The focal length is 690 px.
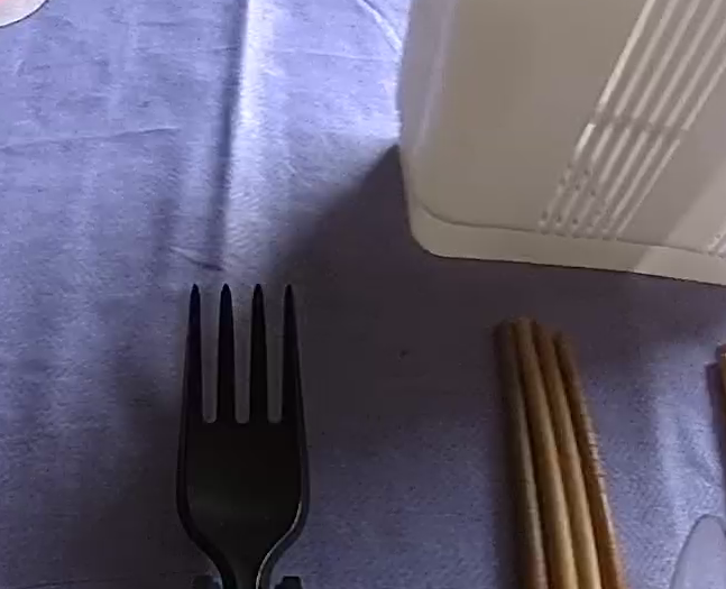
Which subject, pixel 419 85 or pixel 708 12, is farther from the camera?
pixel 419 85

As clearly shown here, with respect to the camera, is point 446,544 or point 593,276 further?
point 593,276

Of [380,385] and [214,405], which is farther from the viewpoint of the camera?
[380,385]

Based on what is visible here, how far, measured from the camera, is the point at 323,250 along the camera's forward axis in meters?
0.184

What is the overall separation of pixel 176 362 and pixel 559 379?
0.095 metres

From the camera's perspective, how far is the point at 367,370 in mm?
166

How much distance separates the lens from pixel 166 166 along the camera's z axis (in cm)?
19.5

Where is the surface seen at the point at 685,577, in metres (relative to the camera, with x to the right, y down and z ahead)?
(0.084, 0.065, 0.150)

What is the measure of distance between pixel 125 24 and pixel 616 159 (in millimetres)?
179

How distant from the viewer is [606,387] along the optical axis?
0.175 meters

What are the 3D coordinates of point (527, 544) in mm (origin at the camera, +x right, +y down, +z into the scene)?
(39, 55, 147)

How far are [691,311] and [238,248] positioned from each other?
13.4 centimetres

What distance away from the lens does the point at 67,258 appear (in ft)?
0.570

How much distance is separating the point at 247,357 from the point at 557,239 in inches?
3.46

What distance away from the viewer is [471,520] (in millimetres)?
150

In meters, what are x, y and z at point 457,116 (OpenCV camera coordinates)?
(0.021, -0.039, 0.145)

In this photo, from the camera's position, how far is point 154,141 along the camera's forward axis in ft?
0.655

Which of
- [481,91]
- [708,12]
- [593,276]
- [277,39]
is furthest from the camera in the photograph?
[277,39]

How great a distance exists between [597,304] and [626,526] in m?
0.063

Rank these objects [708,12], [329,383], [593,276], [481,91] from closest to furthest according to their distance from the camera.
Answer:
[708,12]
[481,91]
[329,383]
[593,276]

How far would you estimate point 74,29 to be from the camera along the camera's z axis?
231 millimetres

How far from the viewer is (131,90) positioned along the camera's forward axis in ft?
0.696

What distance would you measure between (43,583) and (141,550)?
0.93 inches
